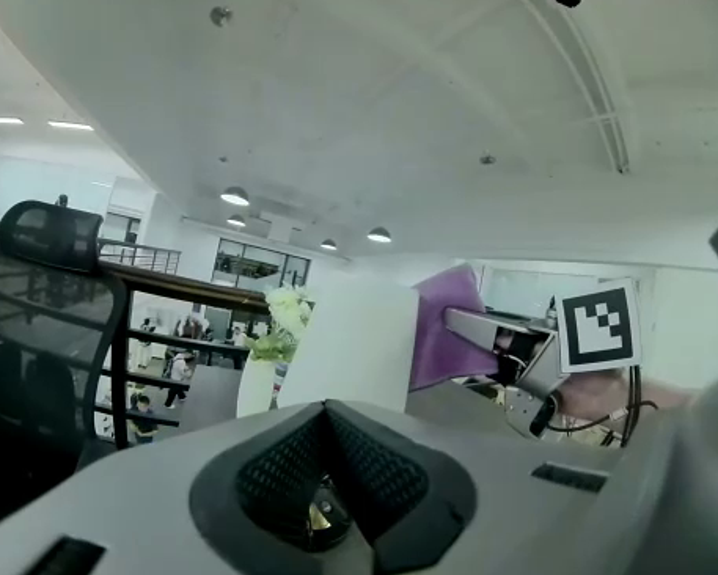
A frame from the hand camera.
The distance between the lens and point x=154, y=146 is 7.6 feet.
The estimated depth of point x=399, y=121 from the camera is 9.4 feet.
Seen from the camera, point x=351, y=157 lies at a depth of 12.3 feet.
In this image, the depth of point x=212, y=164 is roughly 12.3 feet.
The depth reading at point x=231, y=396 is 1.8 feet.
